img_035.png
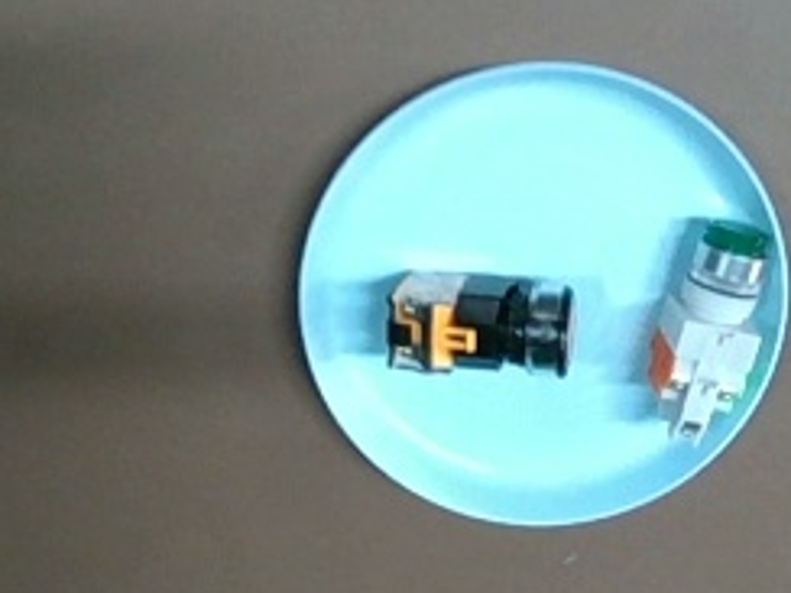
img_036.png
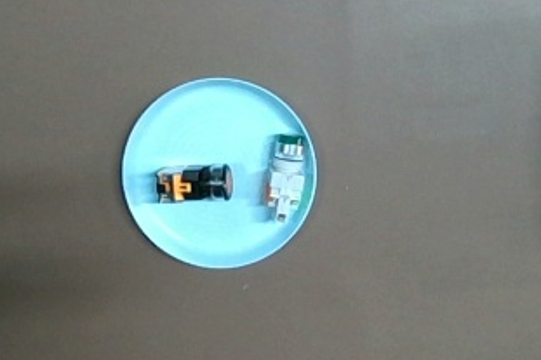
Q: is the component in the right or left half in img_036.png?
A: left
